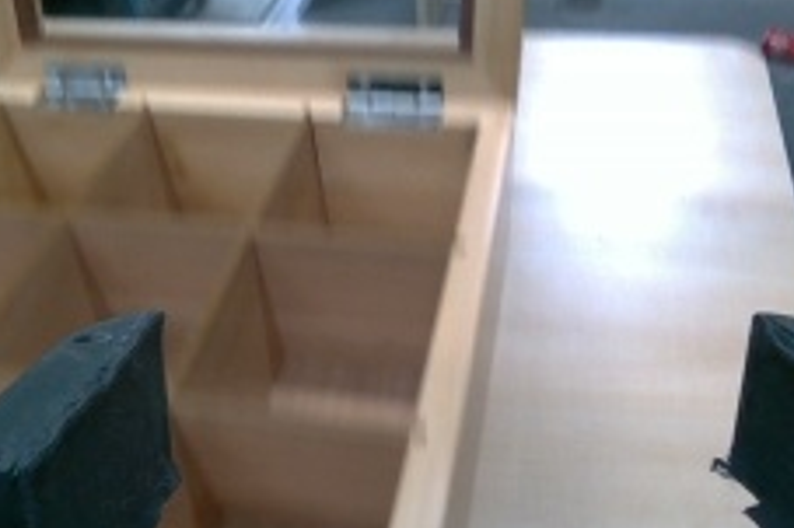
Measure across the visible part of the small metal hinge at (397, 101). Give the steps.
True span ≈ 3.7 cm
Edge pixels: (348, 99), (442, 103)
Apparent span = √((442 - 348)² + (103 - 99)²) = 94 px
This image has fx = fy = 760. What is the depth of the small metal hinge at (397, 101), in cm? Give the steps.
Distance from the camera = focal length × true span / apparent span = 760 × 3.7 / 94 = 29.9 cm
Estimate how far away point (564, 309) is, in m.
0.315
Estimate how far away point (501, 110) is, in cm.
28.5
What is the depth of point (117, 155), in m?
0.300
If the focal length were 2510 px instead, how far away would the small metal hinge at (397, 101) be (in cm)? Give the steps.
Distance from the camera = focal length × true span / apparent span = 2510 × 3.7 / 94 = 98.8 cm
